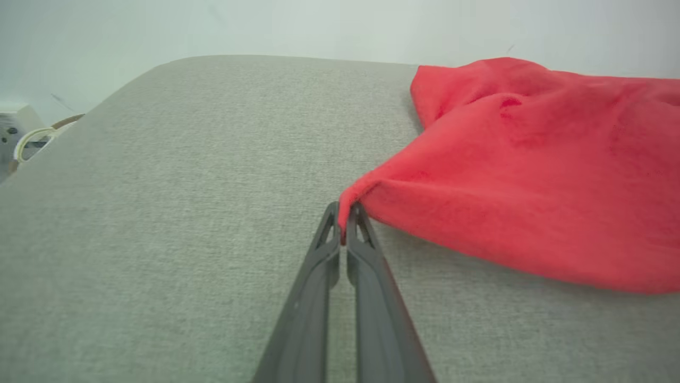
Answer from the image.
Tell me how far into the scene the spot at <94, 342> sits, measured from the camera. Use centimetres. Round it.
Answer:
around 11 cm
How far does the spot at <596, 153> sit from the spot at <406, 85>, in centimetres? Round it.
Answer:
around 17 cm
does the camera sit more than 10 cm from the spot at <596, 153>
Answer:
yes
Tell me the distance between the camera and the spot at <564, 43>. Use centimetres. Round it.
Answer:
around 48 cm
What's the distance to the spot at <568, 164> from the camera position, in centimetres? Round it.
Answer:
around 16 cm
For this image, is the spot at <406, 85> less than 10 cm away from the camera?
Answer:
no
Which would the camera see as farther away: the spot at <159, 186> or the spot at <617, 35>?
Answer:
the spot at <617, 35>
